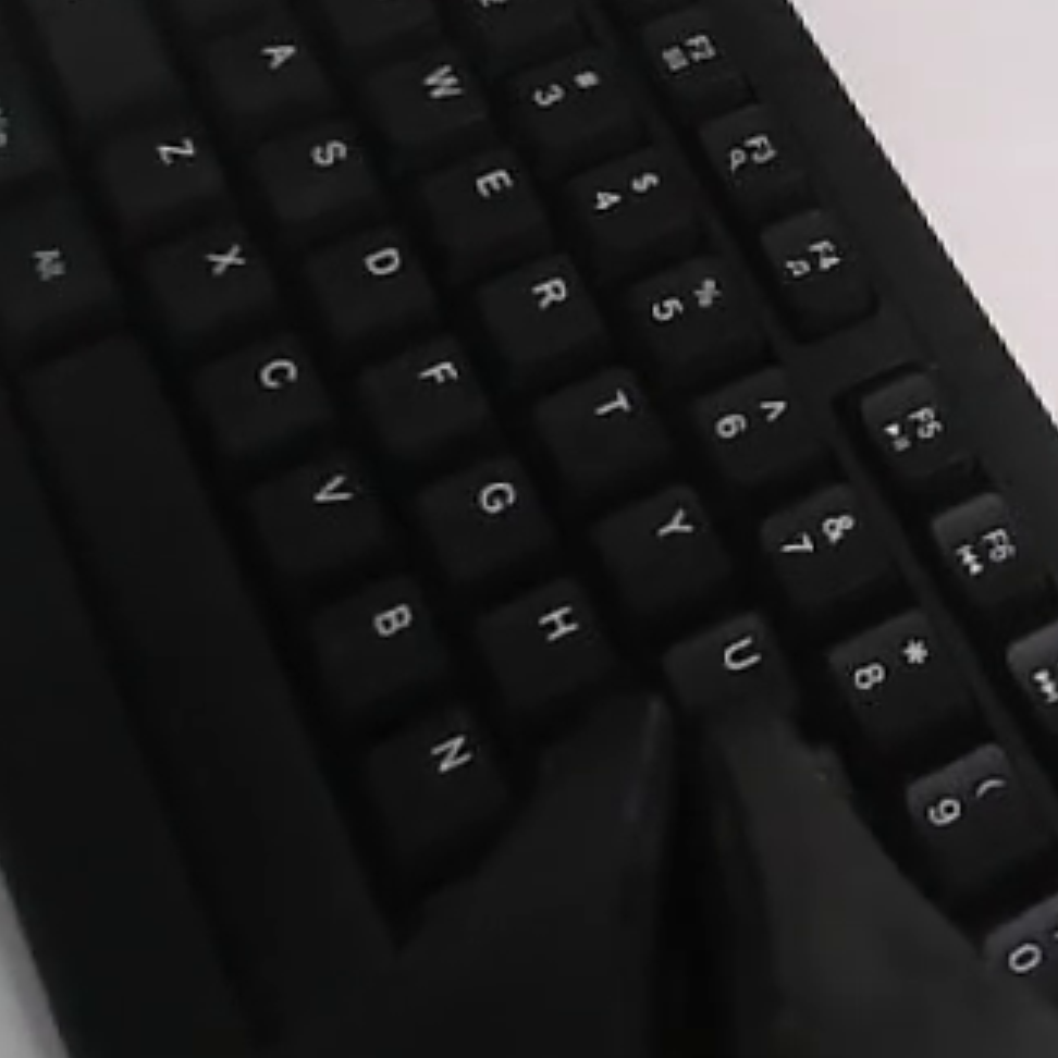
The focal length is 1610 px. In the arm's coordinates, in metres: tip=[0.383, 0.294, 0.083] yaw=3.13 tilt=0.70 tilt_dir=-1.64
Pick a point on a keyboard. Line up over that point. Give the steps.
Keyboard: pixel (406, 328)
Going straight down, the gripper lands at: (625, 940)
Error right in the image ≈ -0.031 m
Error up in the image ≈ 0.080 m
Image right, in the arm's axes = (cos(yaw), sin(yaw)) = (cos(3.13), sin(3.13)) = (-1.000, 0.012)
Image up, in the arm's axes = (-sin(yaw), cos(yaw)) = (-0.012, -1.000)
Move = error right × image right + error up × image up = -0.031 × (-1.000, 0.012) + 0.080 × (-0.012, -1.000) = (0.030, -0.080) m
New position = tip + move = (0.383, 0.294) + (0.030, -0.080) = (0.413, 0.214) m
Length of the move = √(0.030² + (-0.080)²) = 0.085 m
Already lined up (within 0.02 m)? 0.085 ≥ 0.02, so no
